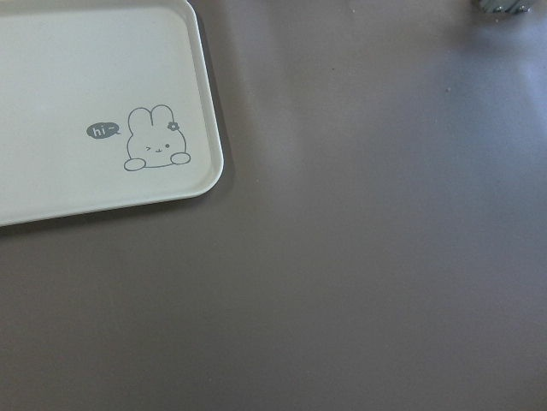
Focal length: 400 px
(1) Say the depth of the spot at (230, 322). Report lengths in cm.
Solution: It's 34 cm away.
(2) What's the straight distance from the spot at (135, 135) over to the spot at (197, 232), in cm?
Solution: Roughly 11 cm in a straight line.
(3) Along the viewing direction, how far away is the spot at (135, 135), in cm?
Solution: Roughly 37 cm from the viewpoint.
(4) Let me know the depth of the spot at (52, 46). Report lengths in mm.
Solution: Around 381 mm.
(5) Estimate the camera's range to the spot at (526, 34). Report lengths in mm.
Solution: The camera is 482 mm from the spot at (526, 34).
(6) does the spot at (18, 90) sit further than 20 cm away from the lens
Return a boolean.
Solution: True
